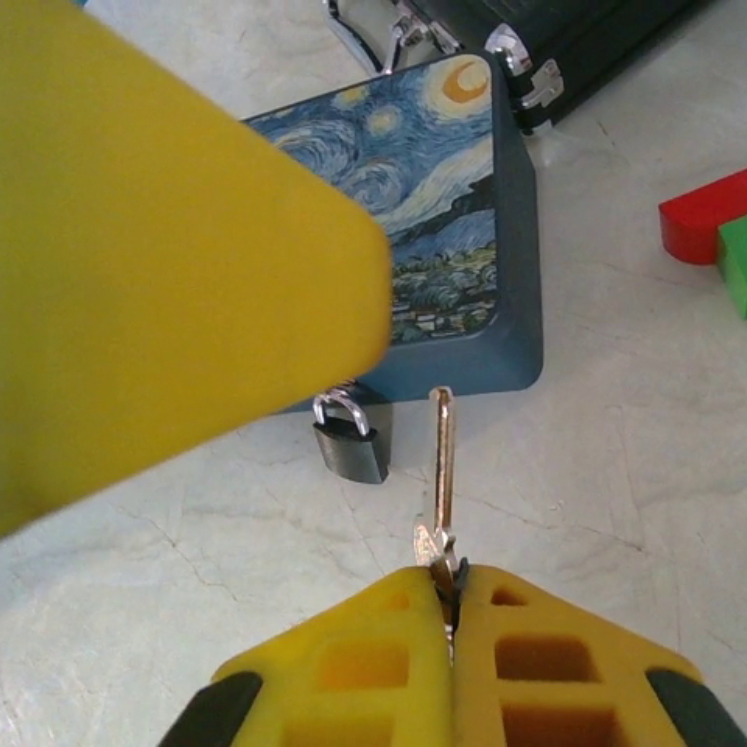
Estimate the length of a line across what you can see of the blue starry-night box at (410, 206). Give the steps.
Real span ~ 14.3 cm
Endpoints: (368, 81), (474, 392)
Apparent span = sqrt((474 - 368)**2 + (392 - 81)**2) = 329 px
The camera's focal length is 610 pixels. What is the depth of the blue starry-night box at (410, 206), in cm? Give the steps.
Depth = focal length * real span / apparent span = 610 * 14.3 / 329 = 26.5 cm
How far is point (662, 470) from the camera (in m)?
0.24
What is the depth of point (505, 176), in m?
0.23
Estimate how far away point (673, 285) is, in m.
0.27
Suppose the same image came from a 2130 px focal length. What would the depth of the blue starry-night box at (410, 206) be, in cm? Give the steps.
Depth = focal length * real span / apparent span = 2130 * 14.3 / 329 = 92.6 cm
